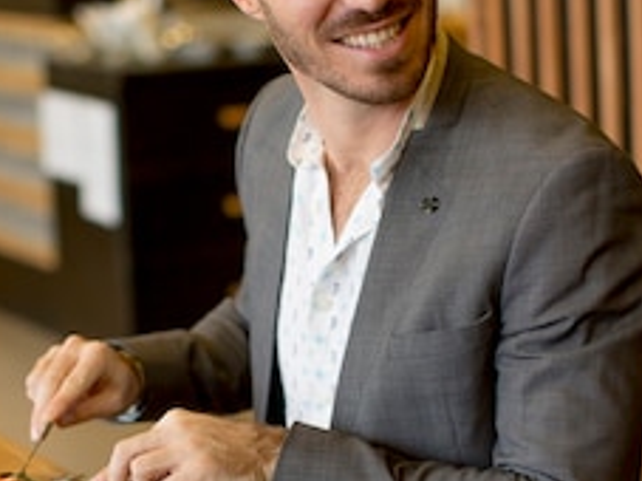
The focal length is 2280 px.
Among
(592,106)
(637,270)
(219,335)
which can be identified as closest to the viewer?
(637,270)

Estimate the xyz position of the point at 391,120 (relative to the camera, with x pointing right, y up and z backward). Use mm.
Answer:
(75, 128, -2445)

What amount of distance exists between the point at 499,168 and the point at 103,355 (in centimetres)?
51

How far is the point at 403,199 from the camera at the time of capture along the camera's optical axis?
2.38 metres

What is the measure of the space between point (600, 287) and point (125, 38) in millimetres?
4906

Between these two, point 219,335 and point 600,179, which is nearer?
point 600,179

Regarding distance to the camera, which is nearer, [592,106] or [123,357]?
[123,357]

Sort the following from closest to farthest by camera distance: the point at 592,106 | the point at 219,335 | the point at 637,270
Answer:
the point at 637,270 → the point at 219,335 → the point at 592,106

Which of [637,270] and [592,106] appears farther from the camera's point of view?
[592,106]

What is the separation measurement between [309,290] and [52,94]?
16.3 feet

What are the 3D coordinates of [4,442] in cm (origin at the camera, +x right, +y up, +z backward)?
(-37, -24, -265)

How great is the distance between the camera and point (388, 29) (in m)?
2.36

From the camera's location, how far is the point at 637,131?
4674 mm

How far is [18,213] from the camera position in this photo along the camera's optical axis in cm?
798

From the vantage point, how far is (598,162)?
228cm

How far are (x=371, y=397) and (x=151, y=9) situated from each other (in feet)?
15.9

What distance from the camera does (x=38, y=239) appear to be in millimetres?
7812

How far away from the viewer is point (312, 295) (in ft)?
8.23

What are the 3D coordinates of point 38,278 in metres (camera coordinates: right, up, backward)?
(-0.96, -0.13, -7.76)

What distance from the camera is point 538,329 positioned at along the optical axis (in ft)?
7.40

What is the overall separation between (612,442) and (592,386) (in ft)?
0.20

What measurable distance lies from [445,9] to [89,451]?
8.44 feet

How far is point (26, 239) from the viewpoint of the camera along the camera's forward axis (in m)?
7.91
